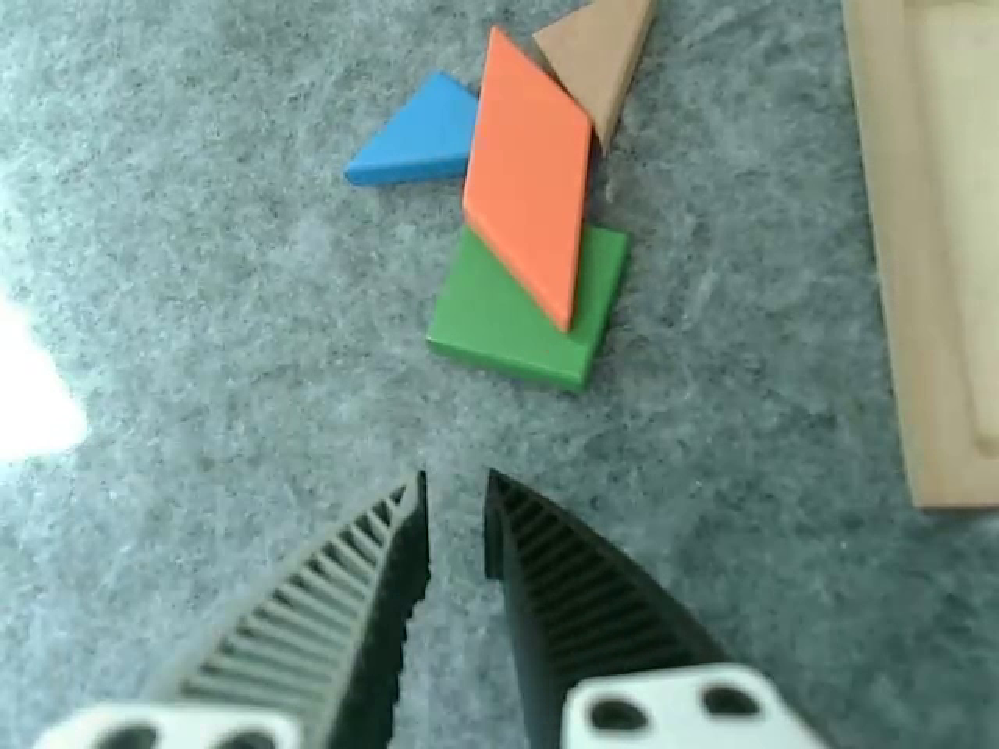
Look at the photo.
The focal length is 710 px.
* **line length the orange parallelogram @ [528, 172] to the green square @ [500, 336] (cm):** 3.5
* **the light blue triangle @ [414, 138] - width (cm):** 2.6
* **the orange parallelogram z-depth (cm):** 14.5
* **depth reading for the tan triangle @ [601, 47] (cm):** 15.1
